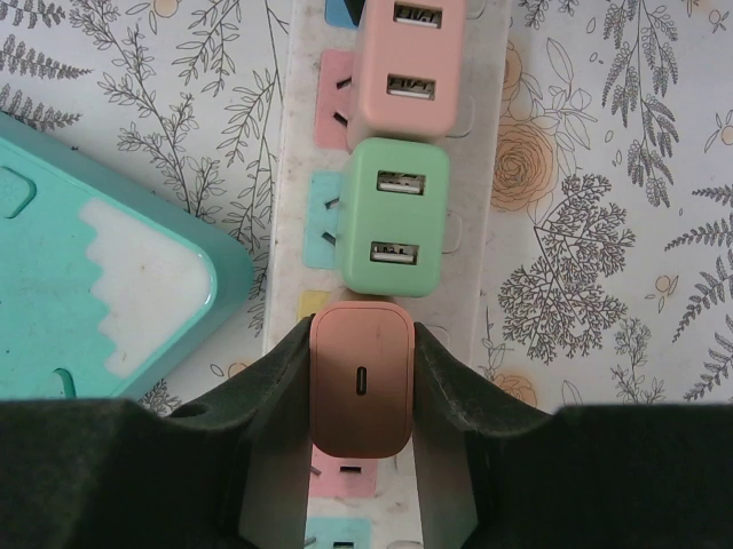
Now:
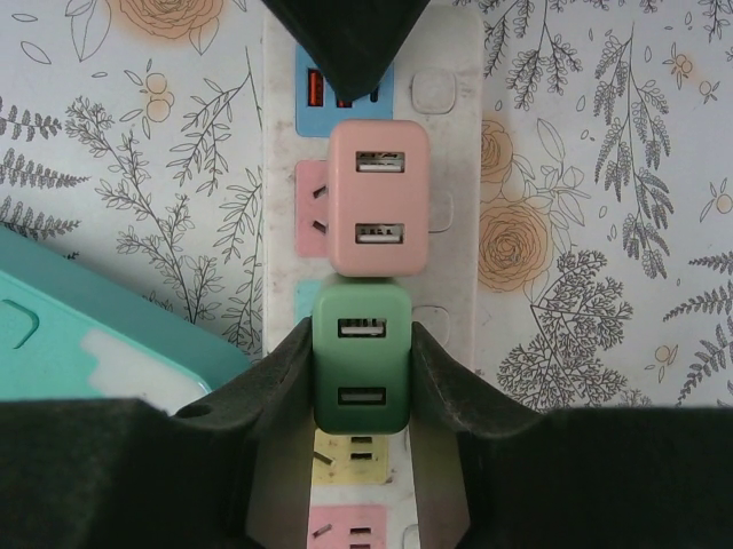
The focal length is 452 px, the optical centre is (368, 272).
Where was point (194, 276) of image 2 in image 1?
[195, 177]
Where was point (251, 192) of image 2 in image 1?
[257, 95]
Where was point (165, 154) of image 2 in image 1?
[171, 51]
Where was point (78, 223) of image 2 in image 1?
[79, 117]
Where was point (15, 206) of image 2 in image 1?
[14, 95]
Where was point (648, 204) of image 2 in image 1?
[654, 131]
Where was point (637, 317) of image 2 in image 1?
[639, 245]
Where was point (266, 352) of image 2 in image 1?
[268, 244]
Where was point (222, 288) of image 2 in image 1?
[224, 192]
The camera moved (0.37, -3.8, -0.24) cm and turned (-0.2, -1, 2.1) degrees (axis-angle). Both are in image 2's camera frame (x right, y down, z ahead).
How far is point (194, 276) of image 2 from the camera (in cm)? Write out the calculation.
In image 1: (195, 177)
Lens distortion: small
With the camera's turn undone = (195, 177) rotated by (0.2, 1, -2.1) degrees = (201, 182)
Disparity in y = 182 - 276 = -94 px
Pixels from centre = 182 - 272 = -90 px
Depth = (focal length * move down - pixels from centre * move ahead) / disparity = (452 * (-3.8) - (-90) * (-0.24)) / (-94) = (-1717.6 - 21.6) / (-94) = -1739.2 / (-94) = 18.5 cm
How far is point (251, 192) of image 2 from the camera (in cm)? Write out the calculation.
In image 1: (257, 95)
Lens distortion: small
With the camera's turn undone = (257, 95) rotated by (0.2, 1, -2.1) degrees = (259, 98)
Disparity in y = 98 - 192 = -94 px
Pixels from centre = 98 - 272 = -174 px
Depth = (focal length * move down - pixels from centre * move ahead) / disparity = (452 * (-3.8) - (-174) * (-0.24)) / (-94) = (-1717.6 - 41.76) / (-94) = -1759.36 / (-94) = 18.7 cm
